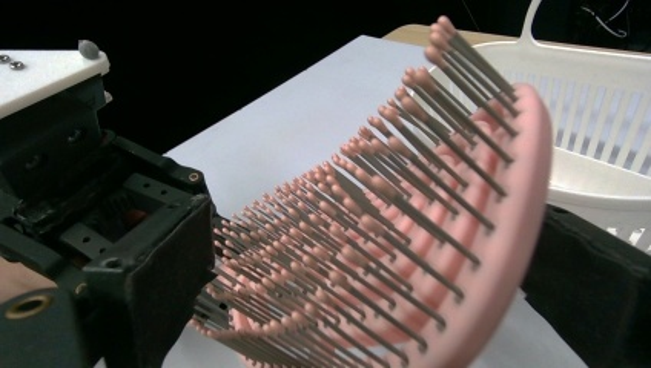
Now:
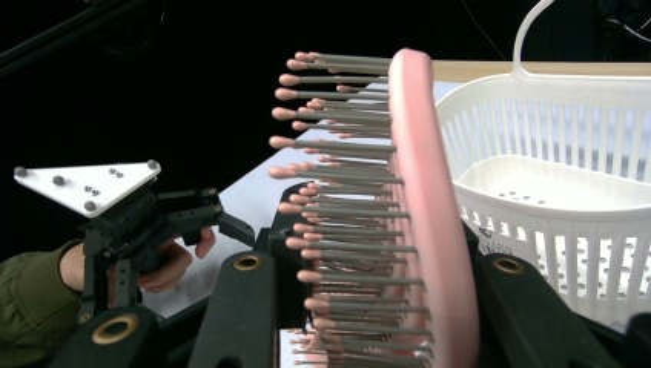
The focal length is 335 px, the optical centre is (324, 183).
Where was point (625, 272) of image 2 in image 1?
hidden
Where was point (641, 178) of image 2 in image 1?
[628, 166]
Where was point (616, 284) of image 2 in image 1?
hidden
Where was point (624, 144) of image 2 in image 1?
[619, 130]
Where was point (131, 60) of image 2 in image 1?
out of view
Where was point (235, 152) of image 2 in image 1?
[197, 103]
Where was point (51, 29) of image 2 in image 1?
out of view
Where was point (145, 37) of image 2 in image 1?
out of view
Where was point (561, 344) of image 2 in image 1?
on the gripper
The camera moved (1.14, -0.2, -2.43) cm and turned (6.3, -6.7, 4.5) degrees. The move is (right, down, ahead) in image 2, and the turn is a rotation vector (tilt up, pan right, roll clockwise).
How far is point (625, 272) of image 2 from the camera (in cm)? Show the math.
In image 1: hidden, so can't triangulate
Depth ≈ 17.3 cm
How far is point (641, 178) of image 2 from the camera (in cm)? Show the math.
In image 1: (628, 166)
Lens distortion: small
Without the rotation = (628, 166) rotated by (-6.3, 6.7, -4.5) degrees = (706, 175)
Parallax in x = 706 - 641 = 65 px
Pixels from centre = 706 - 324 = 382 px
Depth = (focal length × move right - pixels from centre × move ahead) / parallax = (335 × 1.14 - 382 × (-2.43)) / 65 = (381.9 - (-928.26)) / 65 = 1310.16 / 65 = 20.2 cm
